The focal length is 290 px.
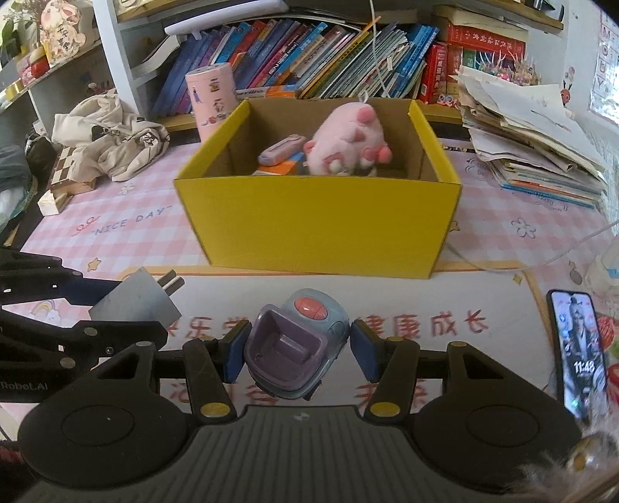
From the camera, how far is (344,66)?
497 millimetres

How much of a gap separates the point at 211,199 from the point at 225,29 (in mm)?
474

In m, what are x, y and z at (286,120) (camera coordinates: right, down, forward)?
(-0.018, -0.197, 0.385)

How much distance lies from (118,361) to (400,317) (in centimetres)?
24.3

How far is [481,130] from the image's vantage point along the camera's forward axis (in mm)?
394

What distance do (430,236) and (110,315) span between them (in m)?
0.254

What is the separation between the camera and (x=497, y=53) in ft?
1.313

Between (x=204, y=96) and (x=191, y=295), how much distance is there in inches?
13.26

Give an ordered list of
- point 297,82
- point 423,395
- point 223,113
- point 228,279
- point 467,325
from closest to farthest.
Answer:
point 423,395 → point 467,325 → point 228,279 → point 223,113 → point 297,82

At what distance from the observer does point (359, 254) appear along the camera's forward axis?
0.886 ft

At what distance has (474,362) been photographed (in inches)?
2.90

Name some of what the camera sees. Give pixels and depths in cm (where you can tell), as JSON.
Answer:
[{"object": "charger", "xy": [135, 298], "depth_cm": 14.9}, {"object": "small blue-and-purple toy car", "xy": [296, 341], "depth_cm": 12.3}, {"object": "checkered board", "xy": [63, 173], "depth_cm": 46.6}, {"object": "phone", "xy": [578, 348]}, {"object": "open yellow box", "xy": [321, 221], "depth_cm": 24.5}]

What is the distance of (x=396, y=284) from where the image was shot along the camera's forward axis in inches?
11.22

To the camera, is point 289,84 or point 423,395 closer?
point 423,395

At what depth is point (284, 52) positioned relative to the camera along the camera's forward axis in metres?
0.479

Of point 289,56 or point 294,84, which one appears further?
point 294,84

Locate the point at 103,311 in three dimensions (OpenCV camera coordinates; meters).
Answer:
(-0.122, 0.033, 0.148)

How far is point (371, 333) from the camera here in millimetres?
114
